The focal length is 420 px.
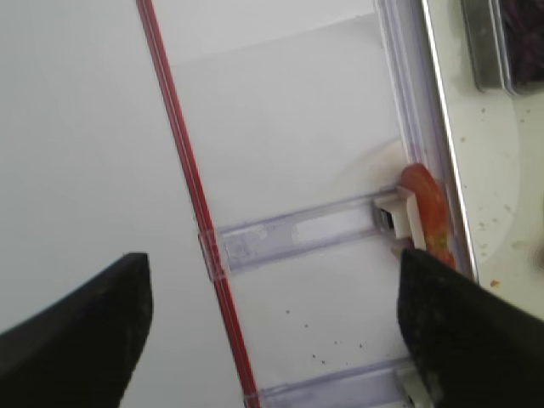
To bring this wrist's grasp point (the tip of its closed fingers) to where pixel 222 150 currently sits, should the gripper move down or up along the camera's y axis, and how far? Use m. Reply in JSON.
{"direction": "up", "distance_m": 0.053}

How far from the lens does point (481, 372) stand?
3.17 inches

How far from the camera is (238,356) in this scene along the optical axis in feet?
1.094

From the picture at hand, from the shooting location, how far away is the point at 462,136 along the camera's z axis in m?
0.308

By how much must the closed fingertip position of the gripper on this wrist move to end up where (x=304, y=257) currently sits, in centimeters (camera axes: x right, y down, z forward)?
(2.4, 2.8, 20.1)

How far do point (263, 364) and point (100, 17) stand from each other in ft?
0.944

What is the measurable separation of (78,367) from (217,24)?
0.261 metres

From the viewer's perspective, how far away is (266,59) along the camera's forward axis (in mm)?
300

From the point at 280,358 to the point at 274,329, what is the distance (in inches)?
0.98

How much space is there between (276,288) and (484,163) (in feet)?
0.599

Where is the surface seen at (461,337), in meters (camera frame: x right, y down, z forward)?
(0.040, 0.032, 0.089)

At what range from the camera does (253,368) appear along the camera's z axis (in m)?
0.335

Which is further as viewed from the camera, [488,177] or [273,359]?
[273,359]

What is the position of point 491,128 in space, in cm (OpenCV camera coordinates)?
(16.0, -4.1, 30.7)

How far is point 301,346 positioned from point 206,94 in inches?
8.22

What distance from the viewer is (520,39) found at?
275mm

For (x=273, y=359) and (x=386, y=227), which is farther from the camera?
(x=273, y=359)

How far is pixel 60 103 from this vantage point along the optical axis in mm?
304

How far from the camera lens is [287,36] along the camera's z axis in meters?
0.298

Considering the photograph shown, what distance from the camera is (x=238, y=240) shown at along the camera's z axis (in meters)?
0.320

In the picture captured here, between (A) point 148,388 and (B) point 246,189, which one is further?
(A) point 148,388

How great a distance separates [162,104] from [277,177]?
100mm

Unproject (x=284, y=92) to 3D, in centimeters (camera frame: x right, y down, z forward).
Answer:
(0.8, -6.7, 30.4)

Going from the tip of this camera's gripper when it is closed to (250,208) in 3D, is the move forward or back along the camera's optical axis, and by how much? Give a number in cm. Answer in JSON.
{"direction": "forward", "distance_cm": 19.5}

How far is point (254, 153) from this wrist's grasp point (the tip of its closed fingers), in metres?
0.196
